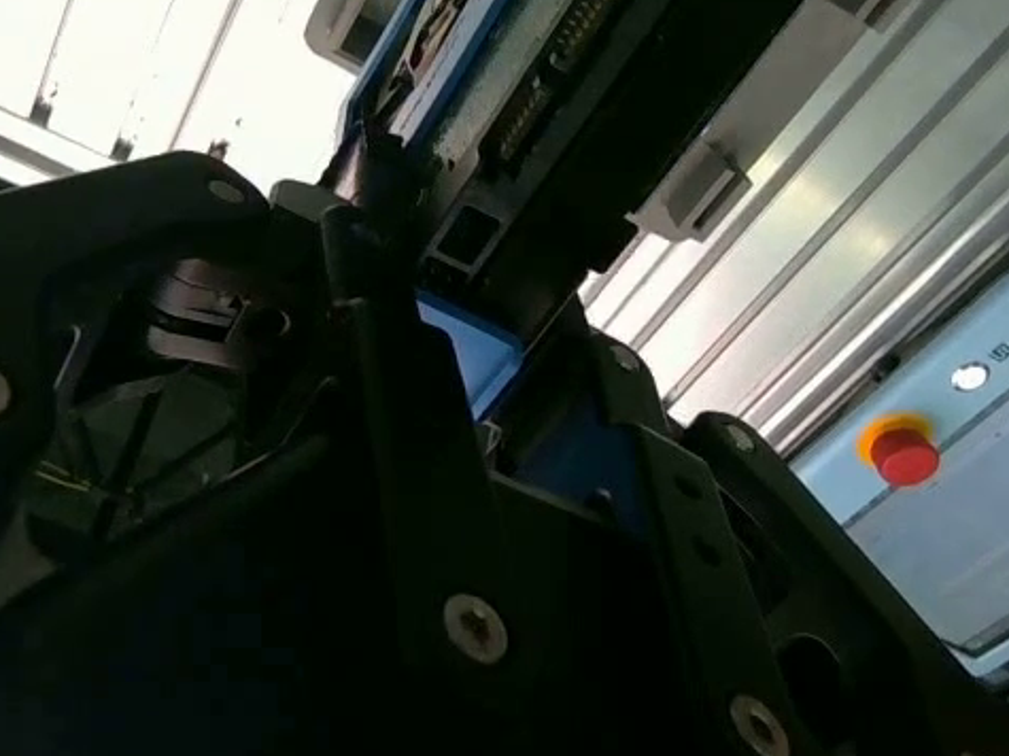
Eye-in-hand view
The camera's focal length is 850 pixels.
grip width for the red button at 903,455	2.9 cm.
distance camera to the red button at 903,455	41.8 cm.
